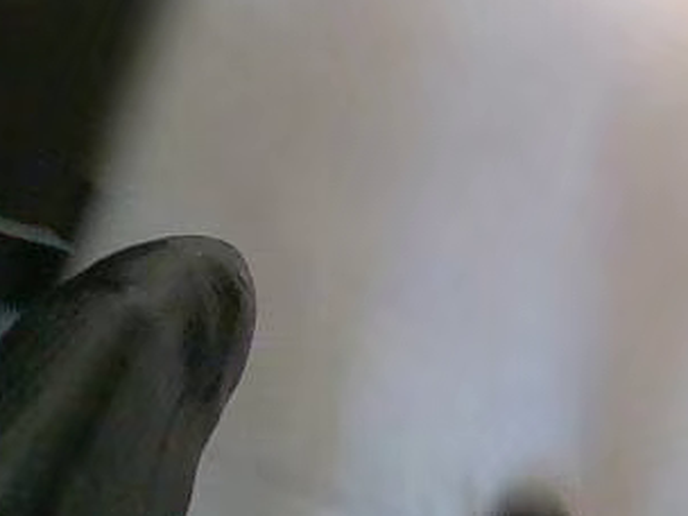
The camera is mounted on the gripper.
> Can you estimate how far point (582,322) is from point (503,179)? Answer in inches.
That's roughly 4.6 in.
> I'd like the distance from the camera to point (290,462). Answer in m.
It's 0.681 m away.
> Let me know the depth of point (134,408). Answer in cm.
About 7.6 cm.
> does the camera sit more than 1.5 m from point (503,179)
no
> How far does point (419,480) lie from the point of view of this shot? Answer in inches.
Roughly 25.5 in.
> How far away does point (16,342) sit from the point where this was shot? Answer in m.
I'd estimate 0.078 m.
